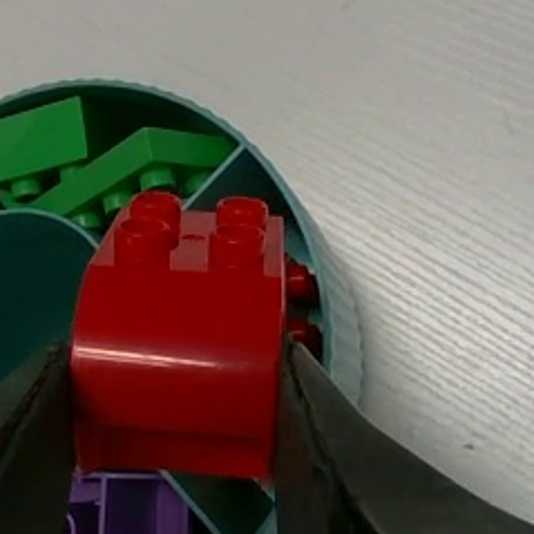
If the image were cropped to keep only x >= width / 2, would the red lego @ <179, 313> be cut out?
A: no
B: yes
=> B
To drag the red lego @ <179, 313> away from the centre of the photo, which way should it be pulled, right or left?
A: left
B: right
=> A
